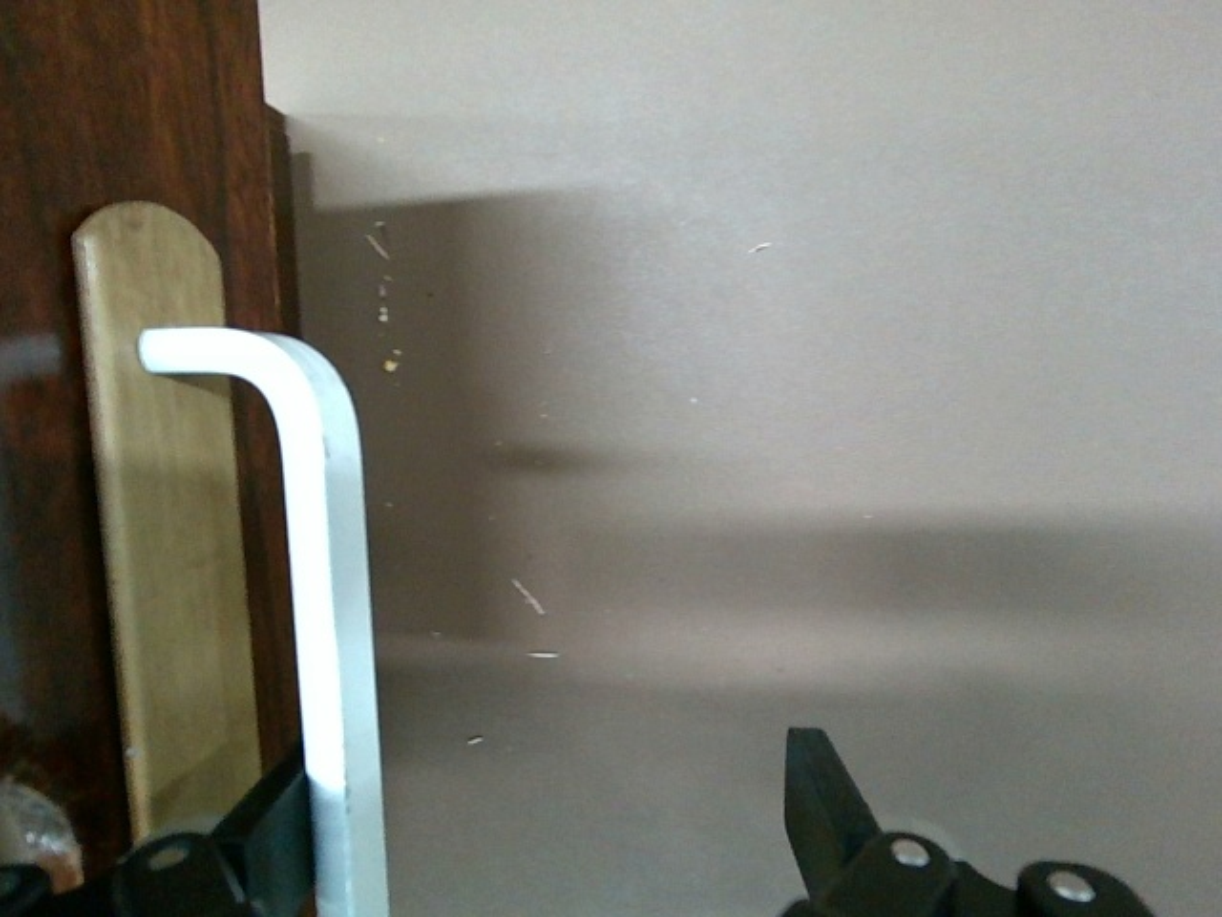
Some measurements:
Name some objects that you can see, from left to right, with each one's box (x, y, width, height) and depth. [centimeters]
1. dark wooden cabinet: [0, 0, 300, 871]; 13.0 cm
2. light wooden plate: [74, 203, 186, 638]; 13.5 cm
3. white metal handle: [139, 327, 251, 590]; 11.8 cm

